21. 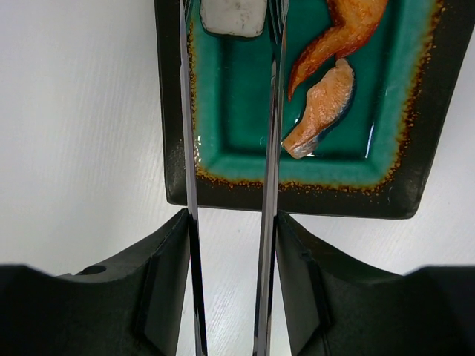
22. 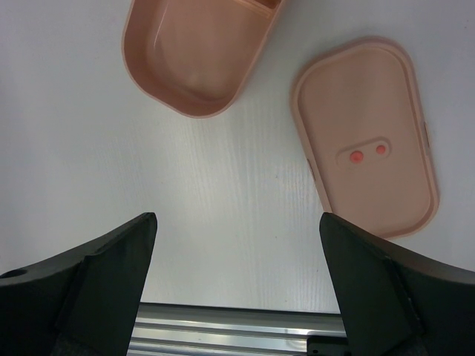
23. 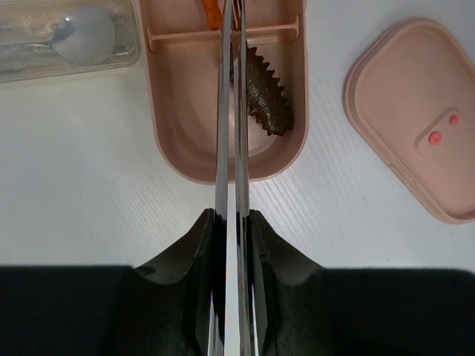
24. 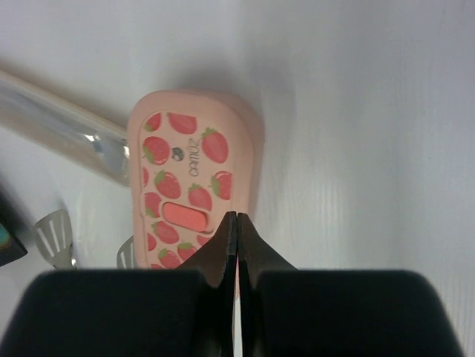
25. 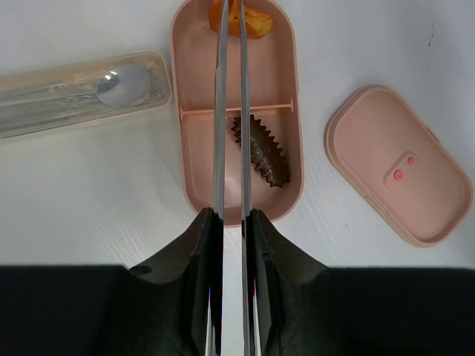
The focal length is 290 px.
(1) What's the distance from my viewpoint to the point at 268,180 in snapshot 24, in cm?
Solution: 25.2 centimetres
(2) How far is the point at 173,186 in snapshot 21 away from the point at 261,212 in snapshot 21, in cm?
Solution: 8.2 centimetres
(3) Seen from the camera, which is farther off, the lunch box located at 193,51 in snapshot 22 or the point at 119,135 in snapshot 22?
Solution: The point at 119,135 in snapshot 22
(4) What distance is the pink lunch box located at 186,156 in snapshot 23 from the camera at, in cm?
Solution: 22.4 centimetres
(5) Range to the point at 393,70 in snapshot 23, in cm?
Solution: 22.9 centimetres
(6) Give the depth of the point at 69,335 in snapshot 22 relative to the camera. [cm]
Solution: 7.5 centimetres
